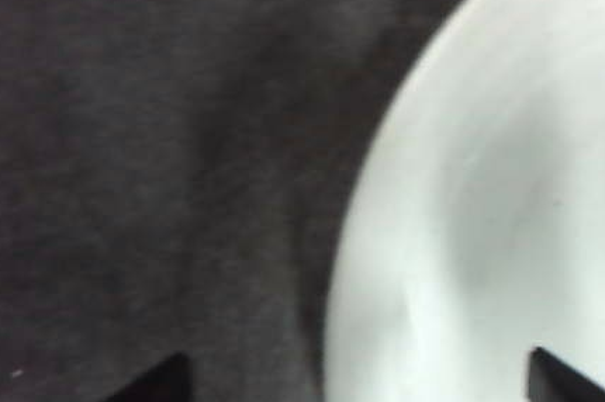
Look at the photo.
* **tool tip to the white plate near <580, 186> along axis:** 4.0 cm
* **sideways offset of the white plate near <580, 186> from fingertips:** right: 5.1 cm
